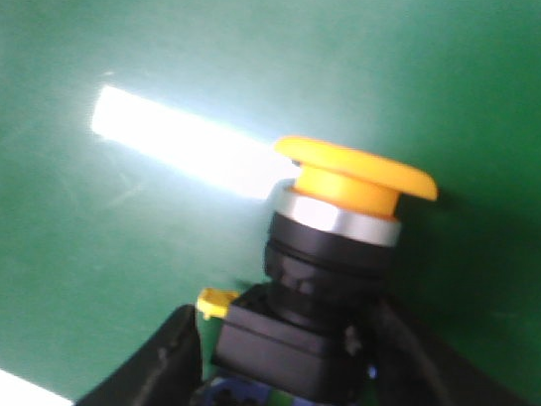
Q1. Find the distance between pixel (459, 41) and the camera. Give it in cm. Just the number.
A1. 12.9

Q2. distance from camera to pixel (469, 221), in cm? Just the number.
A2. 13.2

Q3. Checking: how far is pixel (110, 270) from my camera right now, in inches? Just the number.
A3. 5.8

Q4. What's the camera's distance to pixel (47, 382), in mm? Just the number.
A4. 153

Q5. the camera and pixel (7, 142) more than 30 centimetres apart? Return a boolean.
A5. false

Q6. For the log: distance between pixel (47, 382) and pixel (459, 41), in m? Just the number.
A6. 0.156

